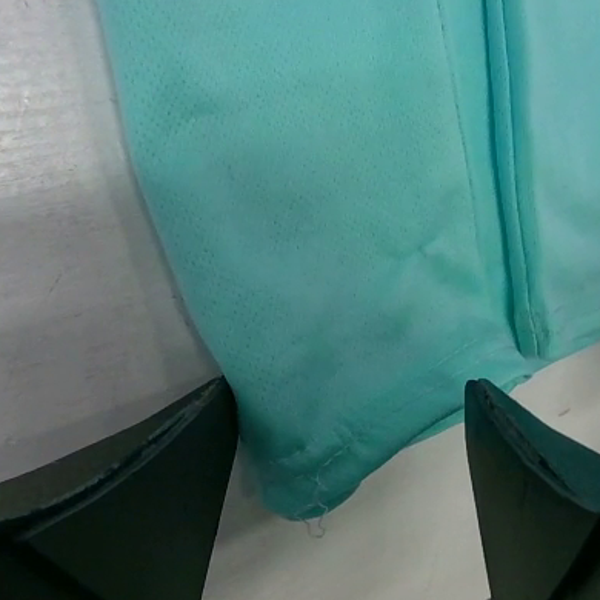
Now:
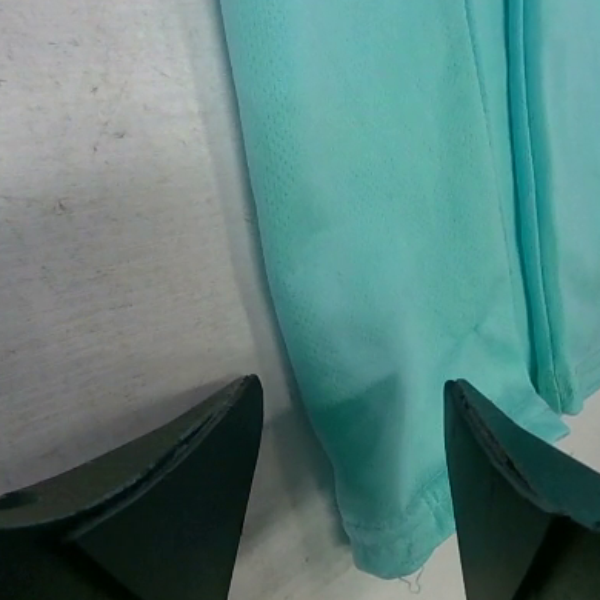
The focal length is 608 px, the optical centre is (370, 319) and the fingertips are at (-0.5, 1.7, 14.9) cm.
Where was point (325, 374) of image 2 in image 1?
[219, 290]
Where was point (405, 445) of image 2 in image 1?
[321, 376]
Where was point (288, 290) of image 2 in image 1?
[164, 187]
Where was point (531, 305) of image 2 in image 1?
[506, 228]
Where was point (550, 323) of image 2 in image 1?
[524, 251]
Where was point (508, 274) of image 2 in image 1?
[467, 186]
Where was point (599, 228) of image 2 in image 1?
out of view
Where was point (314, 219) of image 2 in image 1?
[192, 100]
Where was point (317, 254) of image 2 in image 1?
[198, 143]
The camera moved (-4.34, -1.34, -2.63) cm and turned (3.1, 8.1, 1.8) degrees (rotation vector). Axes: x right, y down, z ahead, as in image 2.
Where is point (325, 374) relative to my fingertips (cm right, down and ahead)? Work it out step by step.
Match in image 1: (219, 290)
Lens distortion: small
Without the rotation = (219, 290) rotated by (-3.1, -8.1, -1.8) degrees = (124, 329)
Disparity in x = 124 - 325 = -201 px
Pixels from centre = 124 - 370 = -246 px
Depth = (focal length * move right - pixels from centre * move ahead) / disparity = (608 * (-4.34) - (-246) * (-2.63)) / (-201) = (-2638.72 - 646.98) / (-201) = -3285.7 / (-201) = 16.3 cm
Right of the camera = (x - centre x) * depth / focal length = (325 - 370) * 16.3 / 608 = -1.2 cm
Down from the camera = (y - centre y) * depth / focal length = (374 - 319) * 16.3 / 608 = 1.5 cm
From the fingertips = (right, down, depth) - fingertips = (-1.2, 1.5, 16.3) - (-0.5, 1.7, 14.9) = (-0.7, -0.2, 1.4) cm
If I closed now, would that point be between the fingertips? maybe
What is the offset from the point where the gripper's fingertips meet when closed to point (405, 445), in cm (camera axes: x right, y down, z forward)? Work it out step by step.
Match in image 1: (321, 376)
Lens distortion: small
Without the rotation = (321, 376) rotated by (-3.1, -8.1, -1.8) degrees = (235, 414)
Disparity in x = 235 - 405 = -170 px
Pixels from centre = 235 - 370 = -135 px
Depth = (focal length * move right - pixels from centre * move ahead) / disparity = (608 * (-4.34) - (-135) * (-2.63)) / (-170) = (-2638.72 - 355.05) / (-170) = -2993.77 / (-170) = 17.6 cm
Right of the camera = (x - centre x) * depth / focal length = (405 - 370) * 17.6 / 608 = 1.0 cm
Down from the camera = (y - centre y) * depth / focal length = (445 - 319) * 17.6 / 608 = 3.6 cm
From the fingertips = (right, down, depth) - fingertips = (1.0, 3.6, 17.6) - (-0.5, 1.7, 14.9) = (1.5, 1.9, 2.7) cm
If I closed now, would that point be between the fingertips? no
